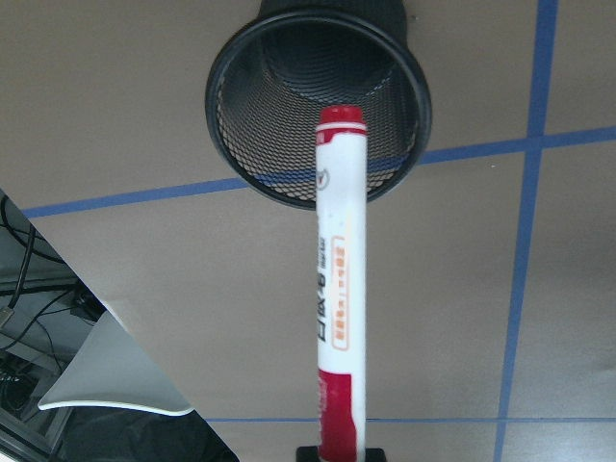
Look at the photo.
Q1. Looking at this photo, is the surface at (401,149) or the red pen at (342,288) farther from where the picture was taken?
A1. I think the surface at (401,149).

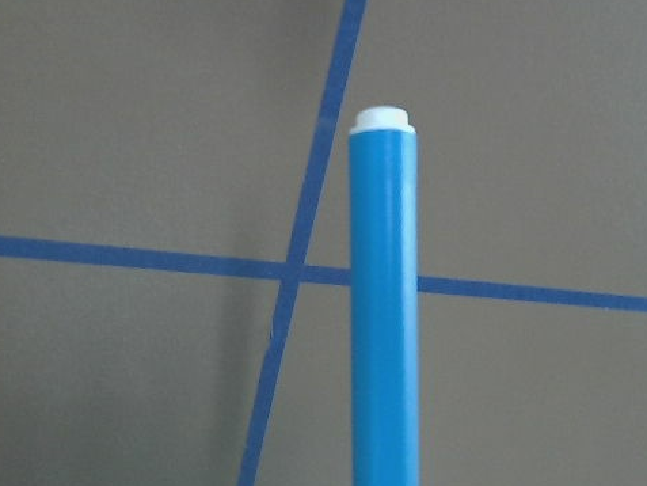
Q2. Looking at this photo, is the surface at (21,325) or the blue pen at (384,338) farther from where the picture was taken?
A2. I think the surface at (21,325).

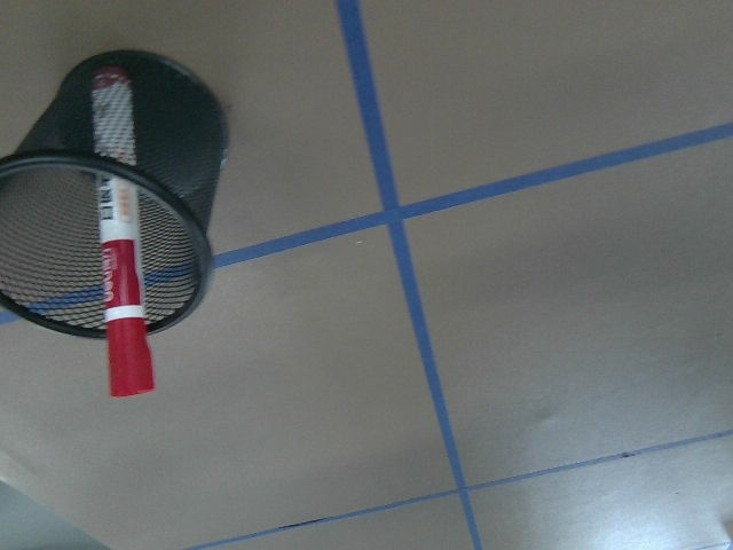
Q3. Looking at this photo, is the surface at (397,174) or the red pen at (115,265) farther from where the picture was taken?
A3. I think the surface at (397,174).

